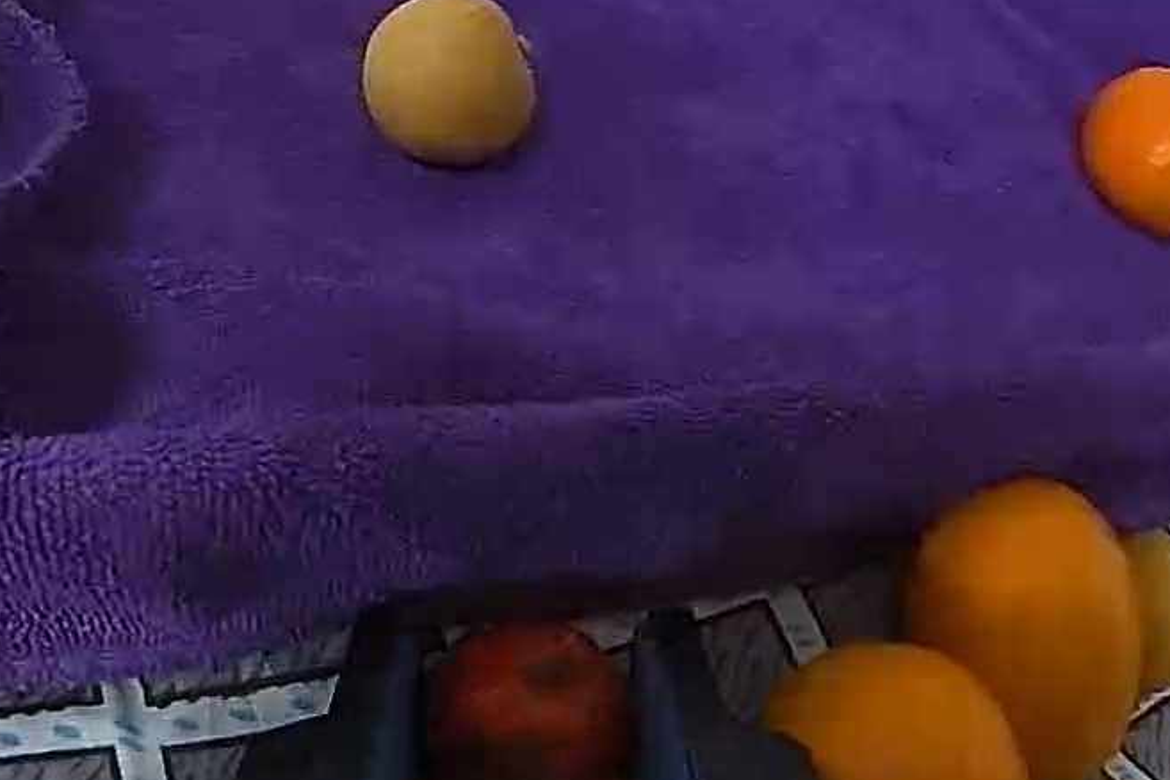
(1) which is nearer, the red fruit @ 526,713 or the small orange @ 1160,150
Use a full sentence.
Solution: Of the red fruit @ 526,713 and the small orange @ 1160,150, the lower depth value goes to the red fruit.
(2) will need to grip the yellow-brown round fruit @ 447,70, how wide is it
Use a full sentence.
Solution: The real width of the yellow-brown round fruit @ 447,70 is roughly 0.026 metres.
(3) Estimate depth: the yellow-brown round fruit @ 447,70. Use a full sentence.
Solution: The camera sees the yellow-brown round fruit @ 447,70 at a depth of 0.160 metres.
